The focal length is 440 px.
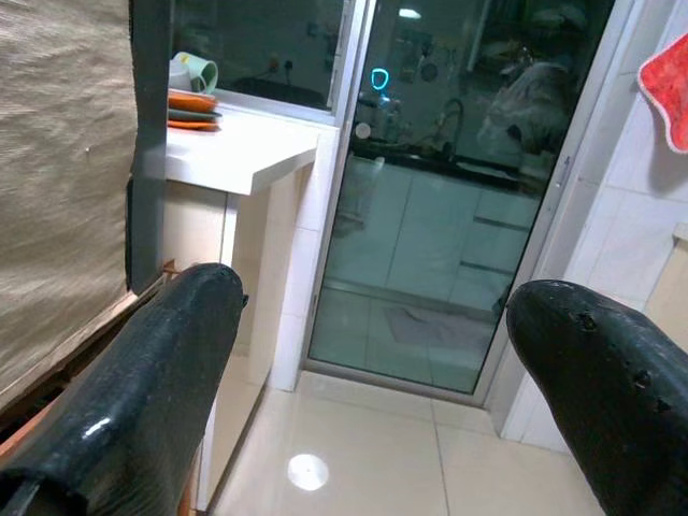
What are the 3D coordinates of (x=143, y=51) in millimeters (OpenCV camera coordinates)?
(-186, -183, 402)

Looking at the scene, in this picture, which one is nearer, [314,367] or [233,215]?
[233,215]

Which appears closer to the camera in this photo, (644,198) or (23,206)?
(23,206)

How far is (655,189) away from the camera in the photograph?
0.910 meters

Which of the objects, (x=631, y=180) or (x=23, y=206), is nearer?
(x=23, y=206)

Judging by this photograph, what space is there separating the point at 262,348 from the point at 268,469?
284 millimetres

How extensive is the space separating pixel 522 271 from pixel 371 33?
0.715m

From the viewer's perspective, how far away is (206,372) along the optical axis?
0.080m

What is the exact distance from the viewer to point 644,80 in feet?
2.827

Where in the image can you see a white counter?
[237,149]

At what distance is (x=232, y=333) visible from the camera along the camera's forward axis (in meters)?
0.098

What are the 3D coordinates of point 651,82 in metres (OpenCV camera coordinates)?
(0.620, -0.328, 0.856)

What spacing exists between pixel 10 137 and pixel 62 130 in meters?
0.044

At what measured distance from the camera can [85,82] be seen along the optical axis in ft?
1.086

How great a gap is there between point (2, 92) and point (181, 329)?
0.957 feet

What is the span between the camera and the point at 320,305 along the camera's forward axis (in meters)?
1.337

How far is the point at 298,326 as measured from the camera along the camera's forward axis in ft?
3.873

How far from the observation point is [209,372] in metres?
0.081
